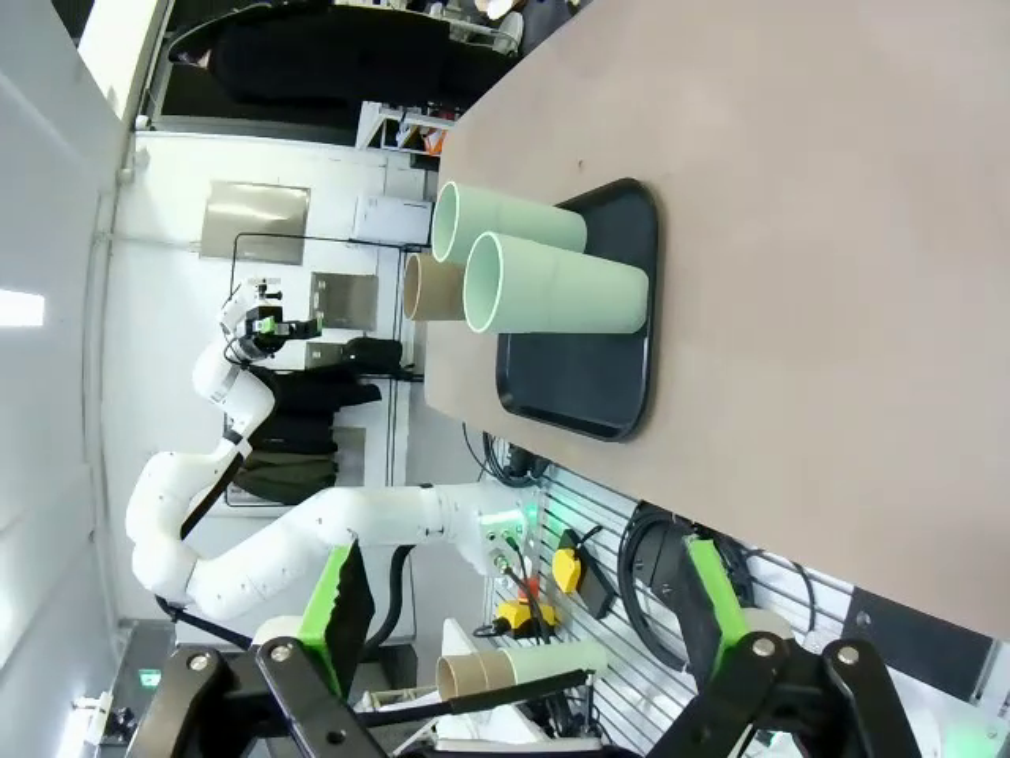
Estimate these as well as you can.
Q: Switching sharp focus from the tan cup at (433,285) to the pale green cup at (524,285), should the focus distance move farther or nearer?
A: Nearer
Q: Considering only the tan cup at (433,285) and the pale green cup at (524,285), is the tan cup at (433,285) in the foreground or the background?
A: The background
